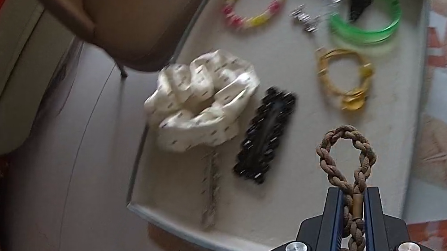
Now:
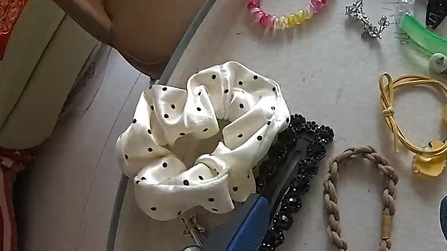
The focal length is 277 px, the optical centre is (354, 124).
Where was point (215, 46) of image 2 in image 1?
[203, 41]
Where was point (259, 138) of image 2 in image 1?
[241, 97]
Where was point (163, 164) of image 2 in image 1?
[180, 114]
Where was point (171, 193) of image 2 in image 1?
[187, 130]
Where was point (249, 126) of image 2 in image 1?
[233, 91]
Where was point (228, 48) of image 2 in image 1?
[212, 42]
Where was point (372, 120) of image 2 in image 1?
[310, 84]
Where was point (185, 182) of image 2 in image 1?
[197, 123]
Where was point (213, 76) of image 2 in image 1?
[207, 61]
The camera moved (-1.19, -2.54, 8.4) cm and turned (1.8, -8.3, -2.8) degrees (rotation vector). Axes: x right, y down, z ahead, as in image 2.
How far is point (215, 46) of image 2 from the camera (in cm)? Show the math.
In image 1: (203, 41)
Lens distortion: too large to triangulate
Estimated depth ≈ 16.0 cm
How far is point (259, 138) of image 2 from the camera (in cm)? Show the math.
In image 1: (241, 97)
Lens distortion: too large to triangulate
Estimated depth ≈ 12.8 cm
